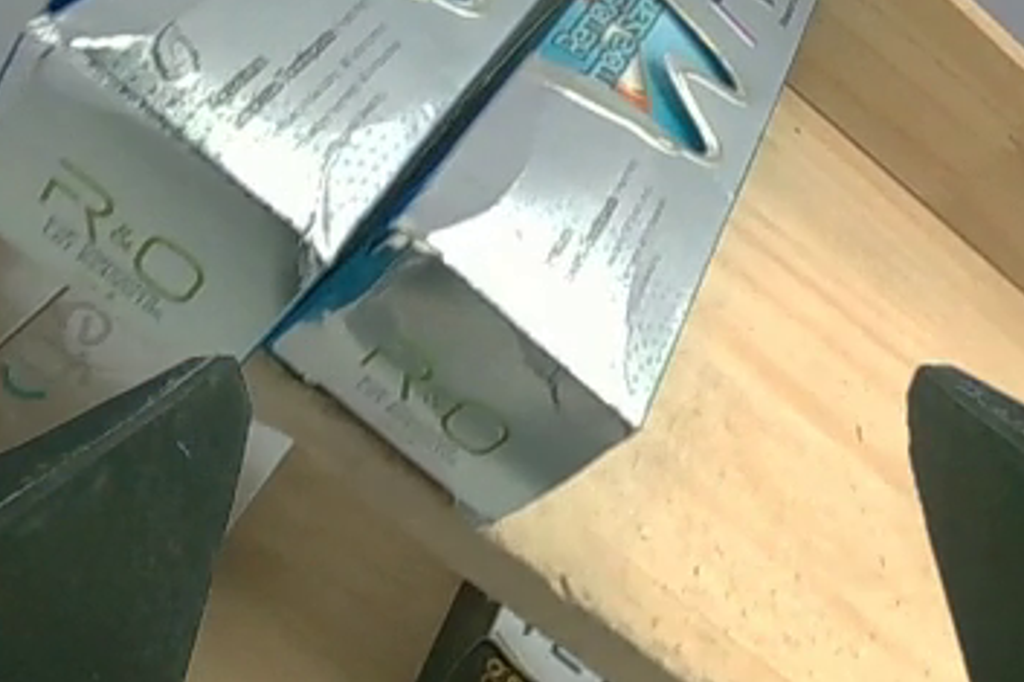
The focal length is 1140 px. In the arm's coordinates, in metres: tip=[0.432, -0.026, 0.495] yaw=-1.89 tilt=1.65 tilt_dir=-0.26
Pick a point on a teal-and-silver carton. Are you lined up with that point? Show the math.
Teal-and-silver carton: at (500, 329)
Going straight down, the gripper lands at: (550, 408)
Gap right in the picture ≈ -0.007 m
Gap up in the picture ≈ 0.012 m
Picture right, in the arm's axes = (cos(yaw), sin(yaw)) = (cos(-1.89), sin(-1.89)) = (-0.314, -0.949)
Picture up, in the arm's axes = (-sin(yaw), cos(yaw)) = (0.949, -0.314)
Move = gap right × picture right + gap up × picture up = -0.007 × (-0.314, -0.949) + 0.012 × (0.949, -0.314) = (0.014, 0.003) m
Target = tip + move = (0.432, -0.026) + (0.014, 0.003) = (0.446, -0.023) m
Length of the move = √(0.014² + 0.003²) = 0.014 m
Lined up (within 0.02 m)? 0.014 < 0.02, so yes
